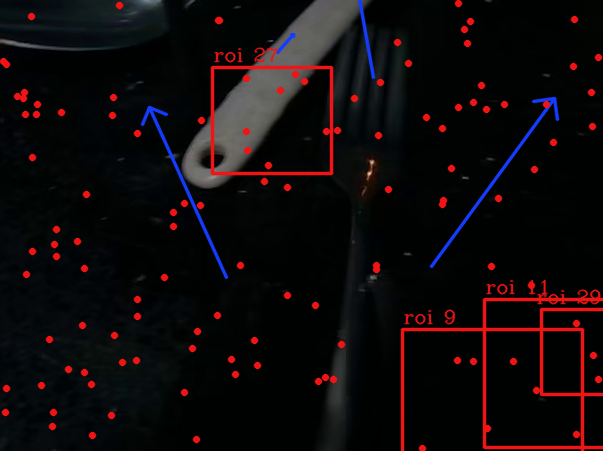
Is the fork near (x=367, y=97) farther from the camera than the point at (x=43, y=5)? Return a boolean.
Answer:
false
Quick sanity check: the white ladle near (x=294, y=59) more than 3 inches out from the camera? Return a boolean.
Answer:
true
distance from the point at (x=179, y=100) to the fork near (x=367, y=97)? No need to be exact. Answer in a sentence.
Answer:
The direct distance between the point at (x=179, y=100) and the fork near (x=367, y=97) works out to 2 inches.
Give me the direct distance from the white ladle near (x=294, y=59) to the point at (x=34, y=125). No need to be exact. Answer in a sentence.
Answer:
The point at (x=34, y=125) lies at a distance from the white ladle near (x=294, y=59) of about 3 inches.
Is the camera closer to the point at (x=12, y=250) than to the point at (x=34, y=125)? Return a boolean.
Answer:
true
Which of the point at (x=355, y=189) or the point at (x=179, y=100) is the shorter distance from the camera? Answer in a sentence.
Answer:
The nearer to the camera, of the point at (x=355, y=189) and the point at (x=179, y=100), is the point at (x=355, y=189).
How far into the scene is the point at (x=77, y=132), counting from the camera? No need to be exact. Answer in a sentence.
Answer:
The camera sees the point at (x=77, y=132) at a depth of 5 inches.
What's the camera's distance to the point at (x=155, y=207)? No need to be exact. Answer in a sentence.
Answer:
From the lens, the point at (x=155, y=207) is about 5 inches away.
